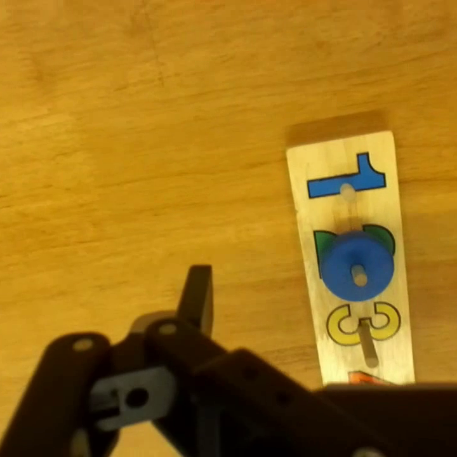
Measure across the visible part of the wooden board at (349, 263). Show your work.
Actual size ≈ 5.4 cm
Edges: (305, 270), (404, 255)
Apparent size = √((404 − 305)² + (270 − 255)²) = 100 px
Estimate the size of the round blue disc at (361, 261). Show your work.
Actual size ≈ 3.8 cm
Edges: (334, 294), (379, 240)
Apparent size = √((379 − 334)² + (294 − 240)²) = 70 px
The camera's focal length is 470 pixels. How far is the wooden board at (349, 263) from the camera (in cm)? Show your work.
Distance = focal length × actual size ÷ apparent size = 470 × 5.4 ÷ 100 = 25.4 cm
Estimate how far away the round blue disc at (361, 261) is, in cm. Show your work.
Distance = focal length × actual size ÷ apparent size = 470 × 3.8 ÷ 70 = 25.5 cm
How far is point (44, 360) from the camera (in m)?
0.10
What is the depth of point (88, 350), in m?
0.10
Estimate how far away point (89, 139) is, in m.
0.25
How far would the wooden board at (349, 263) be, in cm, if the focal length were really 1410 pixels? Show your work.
Distance = focal length × actual size ÷ apparent size = 1410 × 5.4 ÷ 100 = 76.1 cm
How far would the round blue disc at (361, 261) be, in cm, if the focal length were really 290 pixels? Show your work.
Distance = focal length × actual size ÷ apparent size = 290 × 3.8 ÷ 70 = 15.7 cm
